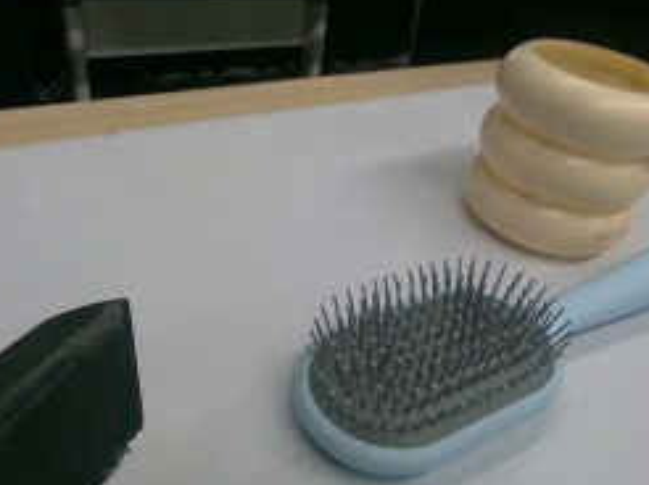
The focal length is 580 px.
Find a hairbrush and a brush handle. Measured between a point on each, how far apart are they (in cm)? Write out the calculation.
Hairbrush: pixel (431, 359), depth ≈ 21.2 cm
Brush handle: pixel (645, 280), depth ≈ 29.4 cm
Offset in the image plane ≈ 12.3 cm
Depth offset = 29.4 − 21.2 = 8.2 cm
Total distance = √(offset in the image plane² + depth offset²) = √(12.3² + 8.2²) = 14.8 cm
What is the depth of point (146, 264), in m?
0.269
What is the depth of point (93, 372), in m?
0.073
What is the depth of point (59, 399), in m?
0.066
